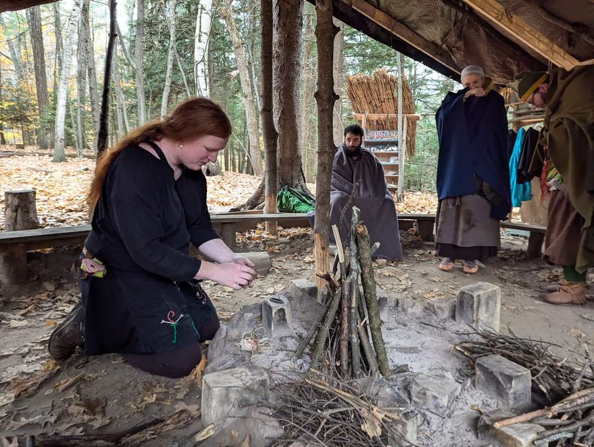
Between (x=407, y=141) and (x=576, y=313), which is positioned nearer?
(x=576, y=313)

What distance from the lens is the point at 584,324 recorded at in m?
2.99

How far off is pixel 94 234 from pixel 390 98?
28.9ft

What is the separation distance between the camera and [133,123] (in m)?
22.7

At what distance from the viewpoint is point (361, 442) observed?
54.6 inches

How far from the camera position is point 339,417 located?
151 cm

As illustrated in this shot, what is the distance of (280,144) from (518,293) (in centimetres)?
385

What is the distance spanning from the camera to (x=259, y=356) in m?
2.00

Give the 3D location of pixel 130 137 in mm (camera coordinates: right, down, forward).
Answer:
(-935, -482, 2139)

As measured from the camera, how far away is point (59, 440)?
157 cm

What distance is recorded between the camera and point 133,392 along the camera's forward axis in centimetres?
210

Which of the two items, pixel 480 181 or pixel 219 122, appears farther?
pixel 480 181

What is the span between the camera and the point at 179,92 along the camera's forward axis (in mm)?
16516

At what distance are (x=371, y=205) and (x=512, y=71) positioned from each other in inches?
84.1

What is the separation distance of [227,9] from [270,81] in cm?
516

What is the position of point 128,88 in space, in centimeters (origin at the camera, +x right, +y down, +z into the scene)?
(-918, -734, 2072)

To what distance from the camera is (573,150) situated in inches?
121

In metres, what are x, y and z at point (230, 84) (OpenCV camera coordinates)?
(-3.08, -6.46, 17.67)

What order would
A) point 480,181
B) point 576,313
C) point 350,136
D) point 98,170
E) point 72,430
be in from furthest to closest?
1. point 350,136
2. point 480,181
3. point 576,313
4. point 98,170
5. point 72,430

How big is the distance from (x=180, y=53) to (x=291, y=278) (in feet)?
45.6

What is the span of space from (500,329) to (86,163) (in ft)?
42.7

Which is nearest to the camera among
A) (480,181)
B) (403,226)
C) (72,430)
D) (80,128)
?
(72,430)
